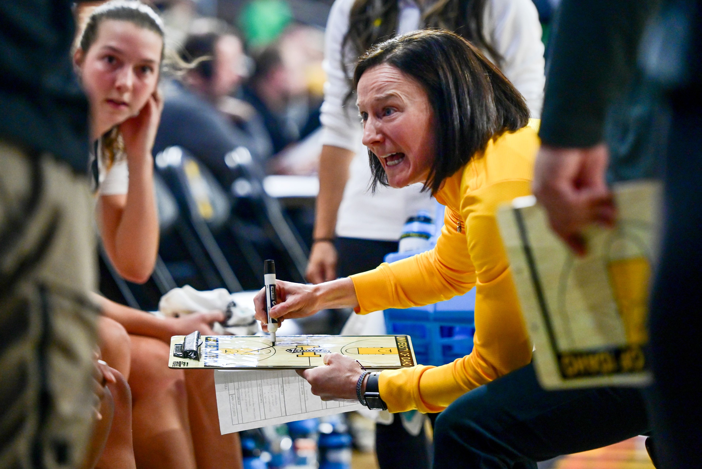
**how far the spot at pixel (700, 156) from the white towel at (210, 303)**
Close to 107 cm.

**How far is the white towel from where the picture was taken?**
The depth is 195 cm.

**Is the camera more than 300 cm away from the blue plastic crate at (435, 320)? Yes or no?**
no

